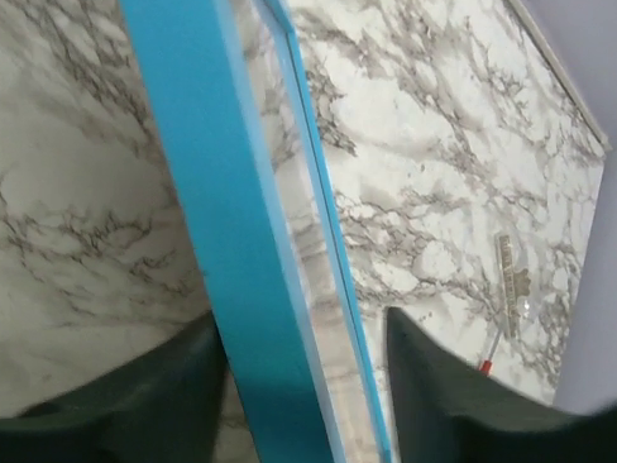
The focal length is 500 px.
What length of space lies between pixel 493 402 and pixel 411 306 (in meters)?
0.48

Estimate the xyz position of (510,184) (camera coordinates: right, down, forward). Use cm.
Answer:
(27.7, -6.5, 67.0)

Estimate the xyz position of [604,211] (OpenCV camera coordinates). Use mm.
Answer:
(538, -36, 874)

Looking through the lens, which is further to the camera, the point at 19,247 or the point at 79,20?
the point at 79,20

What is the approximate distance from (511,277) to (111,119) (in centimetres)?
53.2

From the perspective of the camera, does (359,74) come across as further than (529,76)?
No

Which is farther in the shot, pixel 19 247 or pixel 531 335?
pixel 531 335

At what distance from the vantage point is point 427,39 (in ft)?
1.83

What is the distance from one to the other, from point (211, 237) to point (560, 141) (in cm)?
78.1

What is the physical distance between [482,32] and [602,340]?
0.53m

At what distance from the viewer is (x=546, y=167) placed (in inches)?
29.16

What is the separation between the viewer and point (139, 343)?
0.35 m

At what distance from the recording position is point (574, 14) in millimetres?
687

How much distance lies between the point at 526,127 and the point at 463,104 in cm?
15.8

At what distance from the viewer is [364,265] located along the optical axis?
494 mm

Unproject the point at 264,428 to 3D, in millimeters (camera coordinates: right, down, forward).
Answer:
(-12, 55, 135)

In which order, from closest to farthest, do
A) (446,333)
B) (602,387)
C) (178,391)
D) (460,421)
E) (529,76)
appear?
(460,421)
(178,391)
(446,333)
(529,76)
(602,387)

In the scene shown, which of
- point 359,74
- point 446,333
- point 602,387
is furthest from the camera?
point 602,387

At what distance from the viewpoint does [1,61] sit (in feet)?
1.00

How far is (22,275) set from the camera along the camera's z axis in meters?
0.31

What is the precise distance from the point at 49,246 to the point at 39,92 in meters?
0.10

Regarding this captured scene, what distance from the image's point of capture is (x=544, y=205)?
736 mm

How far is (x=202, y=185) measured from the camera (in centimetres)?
12.4
